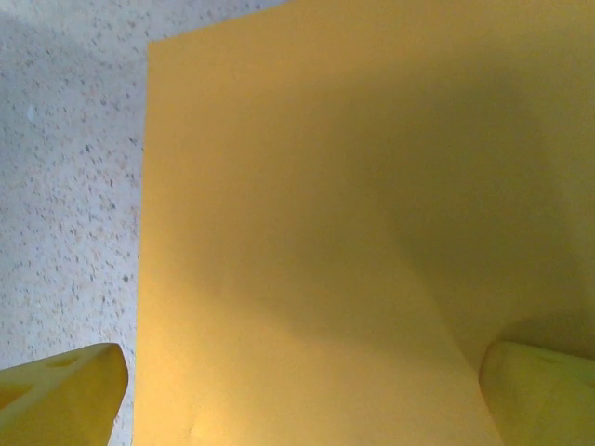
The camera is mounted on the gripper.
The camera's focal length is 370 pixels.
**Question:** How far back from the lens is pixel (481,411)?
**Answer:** About 9 cm.

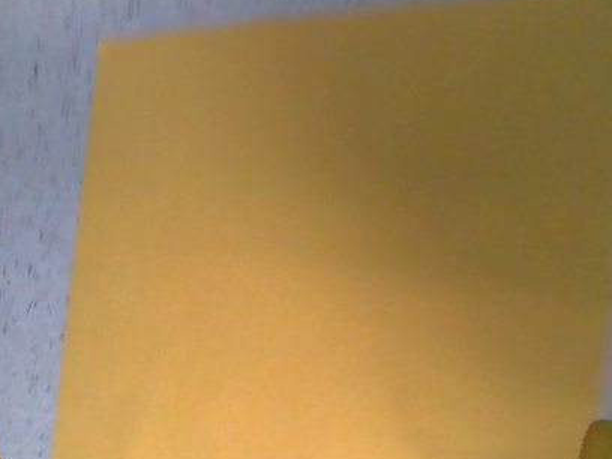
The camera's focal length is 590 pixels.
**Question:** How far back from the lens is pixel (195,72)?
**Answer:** About 21 cm.

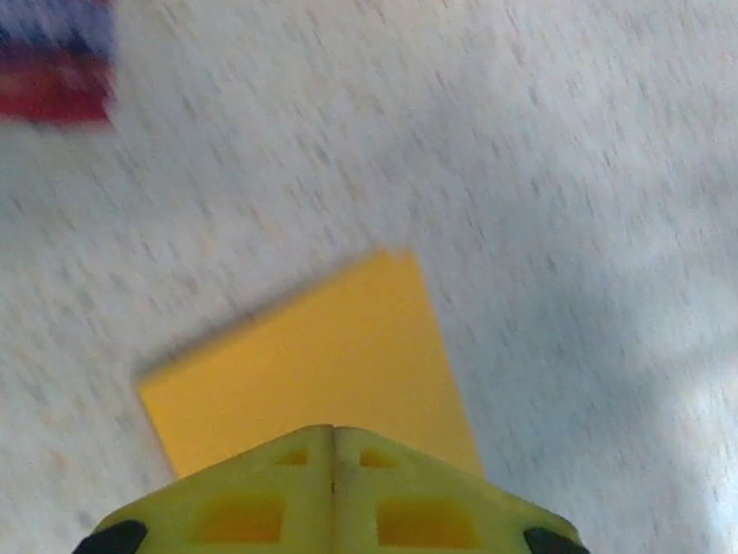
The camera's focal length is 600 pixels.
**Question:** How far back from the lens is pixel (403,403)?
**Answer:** About 21 cm.

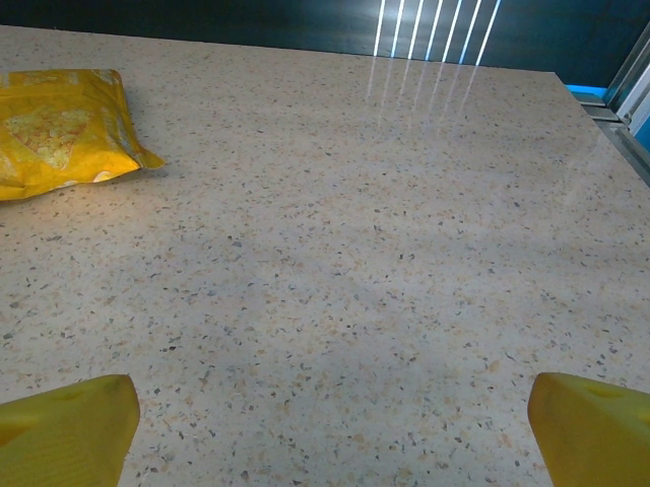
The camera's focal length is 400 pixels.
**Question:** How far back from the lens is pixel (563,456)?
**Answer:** About 8 cm.

